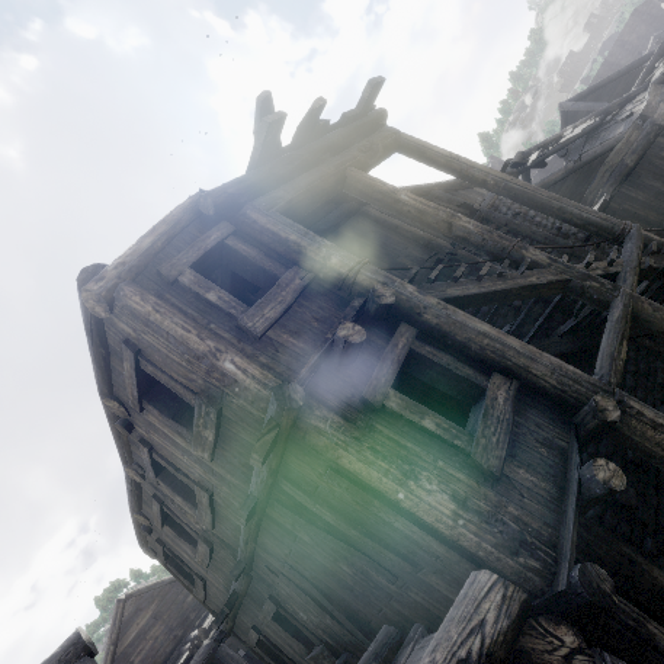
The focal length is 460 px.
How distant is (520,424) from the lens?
5.08 meters

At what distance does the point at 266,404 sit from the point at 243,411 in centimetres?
51

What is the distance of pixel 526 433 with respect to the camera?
5.00 meters

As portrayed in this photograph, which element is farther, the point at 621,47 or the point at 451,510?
the point at 621,47

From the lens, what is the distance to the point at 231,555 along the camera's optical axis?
26.2 ft

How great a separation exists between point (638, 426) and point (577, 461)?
45.2 inches

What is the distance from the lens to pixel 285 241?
6265mm

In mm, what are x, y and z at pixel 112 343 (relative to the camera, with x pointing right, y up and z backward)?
(-2750, -130, -5900)

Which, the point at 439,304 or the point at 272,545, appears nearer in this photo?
the point at 439,304

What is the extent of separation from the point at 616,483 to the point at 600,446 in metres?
3.94

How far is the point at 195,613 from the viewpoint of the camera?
63.1 ft

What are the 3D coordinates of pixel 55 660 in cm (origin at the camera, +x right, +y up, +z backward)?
(-348, -412, -617)

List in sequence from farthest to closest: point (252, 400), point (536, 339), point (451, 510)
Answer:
point (536, 339) → point (252, 400) → point (451, 510)

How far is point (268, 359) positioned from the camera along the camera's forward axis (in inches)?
199

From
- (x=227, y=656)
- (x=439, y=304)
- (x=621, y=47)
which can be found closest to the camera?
(x=439, y=304)

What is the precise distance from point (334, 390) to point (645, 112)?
15.6 metres

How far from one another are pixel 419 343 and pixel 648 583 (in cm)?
451

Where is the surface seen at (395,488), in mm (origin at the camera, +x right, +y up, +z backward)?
(579, -1409, -4282)

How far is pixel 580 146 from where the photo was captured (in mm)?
16007

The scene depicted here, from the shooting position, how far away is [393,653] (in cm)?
484

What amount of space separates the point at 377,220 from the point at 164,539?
8.53 m

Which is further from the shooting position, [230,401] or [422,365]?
[422,365]

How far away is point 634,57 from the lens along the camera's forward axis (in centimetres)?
4843
